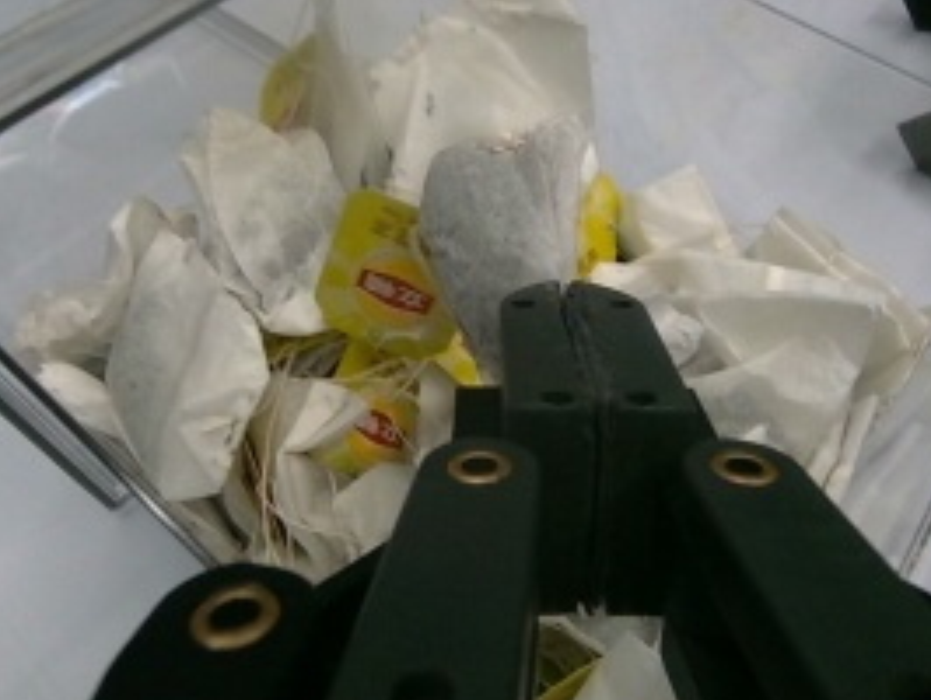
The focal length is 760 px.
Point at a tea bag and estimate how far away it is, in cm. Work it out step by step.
Position in the image: (187, 369)
Edges: (153, 479), (216, 279)
Apparent size = √((216 − 153)² + (479 − 279)²) = 210 px
Physical size ≈ 4.1 cm
Distance from the camera = focal length × physical size / apparent size = 760 × 4.1 / 210 = 14.8 cm
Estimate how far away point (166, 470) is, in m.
0.14
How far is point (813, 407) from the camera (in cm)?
14.2
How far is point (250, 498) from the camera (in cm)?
14.4
